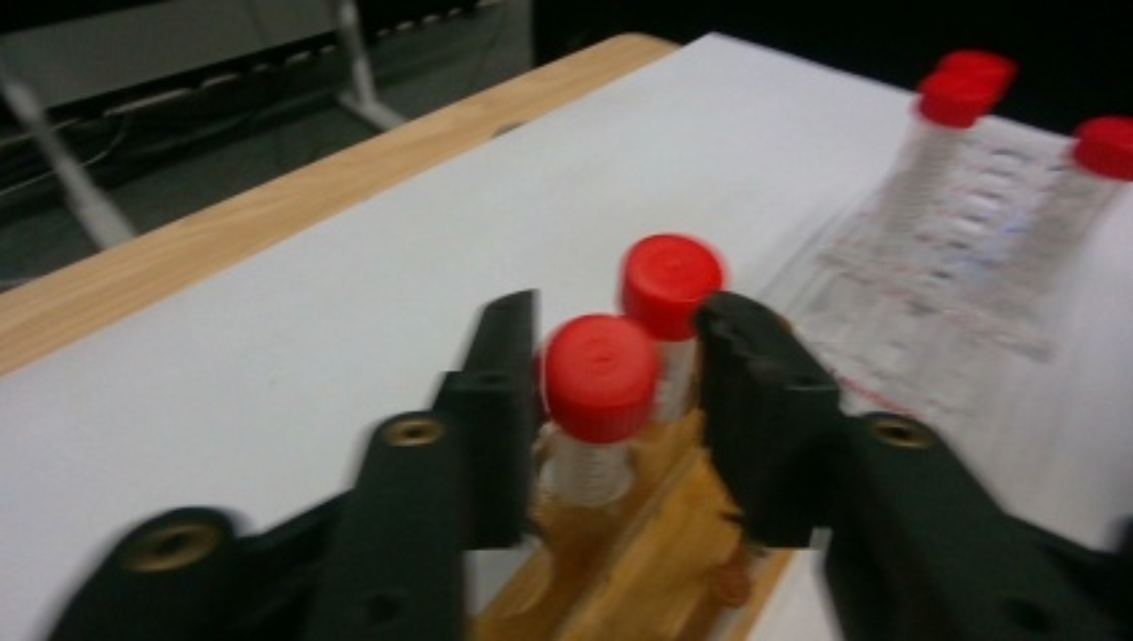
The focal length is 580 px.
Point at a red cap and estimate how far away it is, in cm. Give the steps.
Position in the image: (599, 353)
Opposite edges: (601, 316), (601, 442)
Apparent size = 442 − 316 = 126 px
Actual size ≈ 2.0 cm
Distance from the camera = focal length × actual size / apparent size = 580 × 2.0 / 126 = 9.2 cm
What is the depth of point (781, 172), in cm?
39.0
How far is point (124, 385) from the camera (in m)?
0.255
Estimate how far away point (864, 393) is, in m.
0.238
